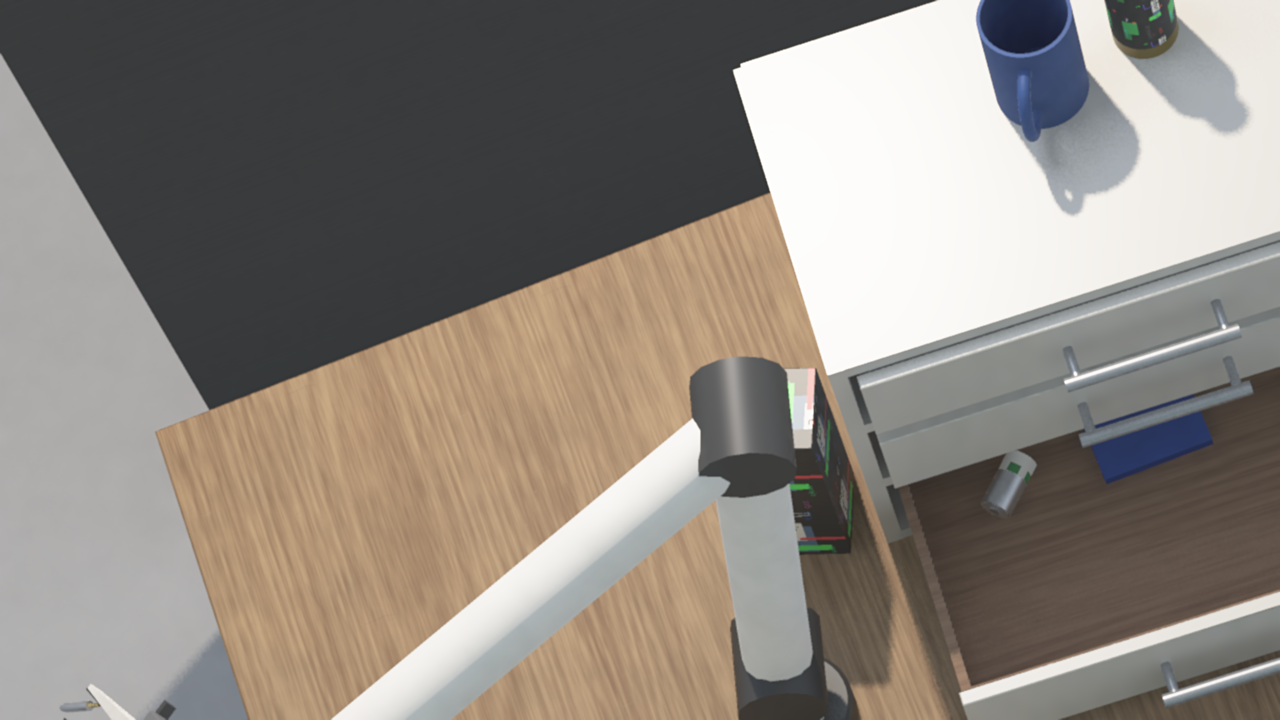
Let me know the depth of the plug seen at (x=78, y=706).
=> 4.26 m.
I need the actual distance from the plug seen at (x=78, y=706) to the surface at (x=800, y=281), not the on-screen one.
=> 0.65 m.
What's the distance from my viewpoint to the surface at (x=1159, y=12)?
=> 4.20 m.
What's the distance from my viewpoint to the battery seen at (x=1008, y=484)?
=> 4.40 m.
How much distance separates the camera from the mug seen at (x=1033, y=61)?
=> 4.15 m.
What's the camera's distance to the surface at (x=800, y=281)?
=> 4.22 m.
